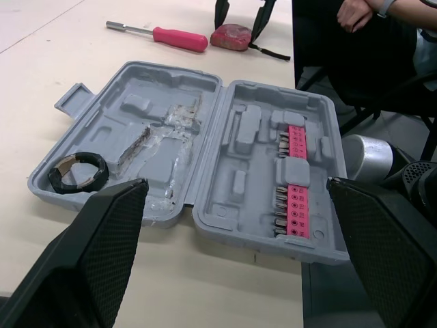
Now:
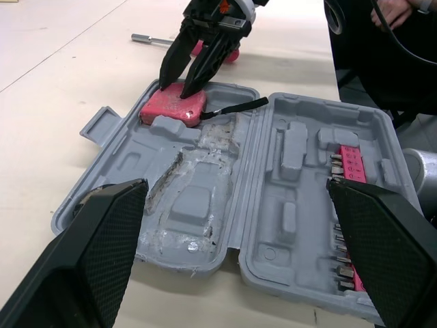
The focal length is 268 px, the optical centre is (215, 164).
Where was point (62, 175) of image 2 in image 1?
[37, 146]
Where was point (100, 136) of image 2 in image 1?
[74, 110]
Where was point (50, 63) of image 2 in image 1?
[23, 45]
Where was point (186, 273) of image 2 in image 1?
[148, 223]
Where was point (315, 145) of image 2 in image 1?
[268, 126]
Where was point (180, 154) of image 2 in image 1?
[148, 129]
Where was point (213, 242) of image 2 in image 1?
[173, 202]
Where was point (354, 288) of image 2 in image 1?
[286, 234]
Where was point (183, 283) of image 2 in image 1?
[145, 234]
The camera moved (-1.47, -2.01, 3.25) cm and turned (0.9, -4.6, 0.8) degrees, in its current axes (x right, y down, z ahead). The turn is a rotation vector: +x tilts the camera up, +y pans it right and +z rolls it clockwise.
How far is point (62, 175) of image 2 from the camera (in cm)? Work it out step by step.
Same point in image 1: (37, 146)
Lens distortion: small
Without the rotation = (37, 146) rotated by (-0.9, 4.6, -0.8) degrees = (66, 153)
Disparity in y = 153 - 175 = -22 px
Pixels from centre = 153 - 164 = -11 px
Depth = (focal length × move down - pixels from centre × move ahead) / disparity = (268 × (-2.01) - (-11) × 3.25) / (-22) = (-538.68 - (-35.75)) / (-22) = -502.93 / (-22) = 22.9 cm
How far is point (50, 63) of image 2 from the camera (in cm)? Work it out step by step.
Same point in image 1: (23, 45)
Lens distortion: small
Without the rotation = (23, 45) rotated by (-0.9, 4.6, -0.8) degrees = (53, 58)
Disparity in y = 58 - 63 = -5 px, too small to triangulate
Estimated depth ≈ 36.7 cm
